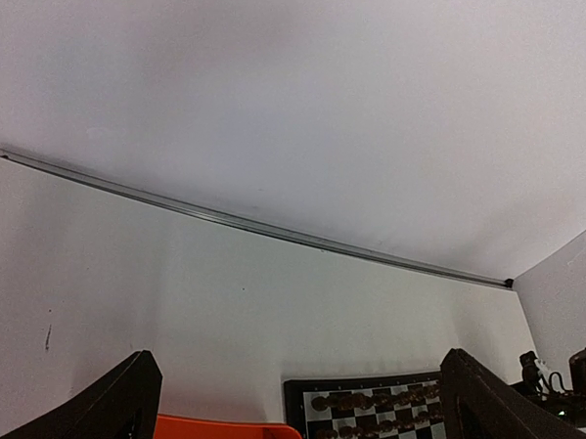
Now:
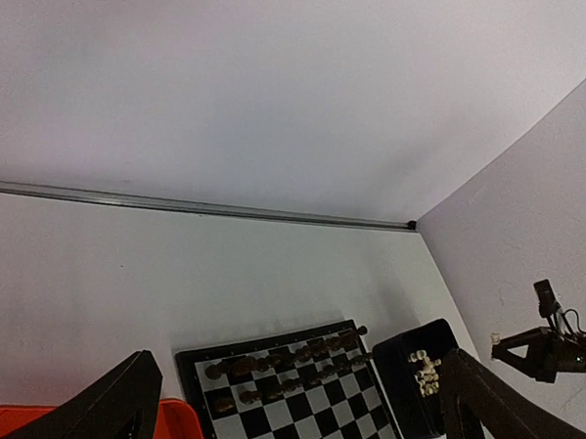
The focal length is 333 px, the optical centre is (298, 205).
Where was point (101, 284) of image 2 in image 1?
[220, 302]
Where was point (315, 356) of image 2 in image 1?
[415, 401]
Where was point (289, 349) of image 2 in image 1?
[391, 391]
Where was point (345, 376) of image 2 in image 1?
[436, 425]
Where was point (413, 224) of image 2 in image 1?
[510, 282]
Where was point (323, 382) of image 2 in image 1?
[416, 427]
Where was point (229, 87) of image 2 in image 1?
[373, 130]
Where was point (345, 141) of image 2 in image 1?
[466, 193]
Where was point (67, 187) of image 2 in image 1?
[194, 203]
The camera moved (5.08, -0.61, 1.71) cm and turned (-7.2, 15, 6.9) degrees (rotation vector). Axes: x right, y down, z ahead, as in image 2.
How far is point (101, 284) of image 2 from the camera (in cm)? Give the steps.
Same point in image 1: (220, 302)
Lens distortion: too large to triangulate
Depth by eye ≈ 31.1 cm
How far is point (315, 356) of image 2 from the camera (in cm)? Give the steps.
Same point in image 1: (415, 401)
Lens distortion: too large to triangulate
Depth by eye ≈ 40.7 cm
